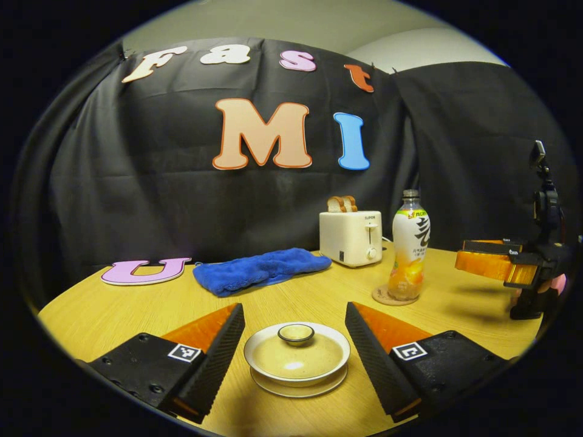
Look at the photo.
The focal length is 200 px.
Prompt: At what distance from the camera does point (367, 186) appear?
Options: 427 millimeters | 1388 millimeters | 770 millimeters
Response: 770 millimeters

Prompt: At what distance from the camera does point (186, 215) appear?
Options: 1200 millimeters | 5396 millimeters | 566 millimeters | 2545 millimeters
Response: 566 millimeters

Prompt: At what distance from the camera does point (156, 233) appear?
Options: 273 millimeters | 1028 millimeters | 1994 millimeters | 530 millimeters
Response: 530 millimeters

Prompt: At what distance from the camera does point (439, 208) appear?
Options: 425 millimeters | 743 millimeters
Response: 743 millimeters

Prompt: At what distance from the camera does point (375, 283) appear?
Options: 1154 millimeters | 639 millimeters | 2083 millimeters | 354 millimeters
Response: 354 millimeters

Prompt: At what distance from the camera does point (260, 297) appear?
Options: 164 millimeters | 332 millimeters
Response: 332 millimeters

